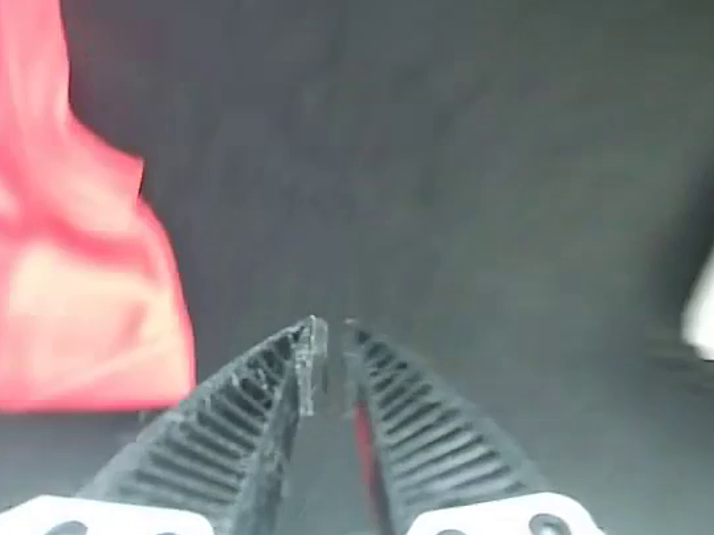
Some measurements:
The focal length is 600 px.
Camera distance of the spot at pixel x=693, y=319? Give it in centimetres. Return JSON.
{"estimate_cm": 26.3}
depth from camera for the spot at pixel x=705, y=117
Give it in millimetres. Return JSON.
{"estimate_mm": 275}
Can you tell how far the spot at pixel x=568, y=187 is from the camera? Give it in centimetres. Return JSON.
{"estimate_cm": 27.6}
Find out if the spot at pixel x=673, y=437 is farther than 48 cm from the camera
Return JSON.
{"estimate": false}
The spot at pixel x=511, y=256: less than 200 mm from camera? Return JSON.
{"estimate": false}
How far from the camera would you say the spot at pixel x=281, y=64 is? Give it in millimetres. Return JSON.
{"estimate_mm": 272}
